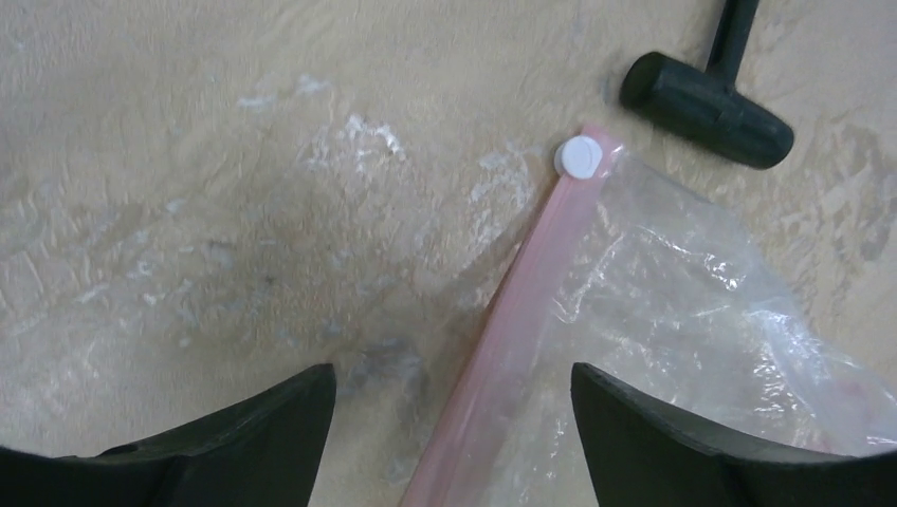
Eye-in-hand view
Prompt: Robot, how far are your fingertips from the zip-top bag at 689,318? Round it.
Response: I'd put it at 0.12 m.

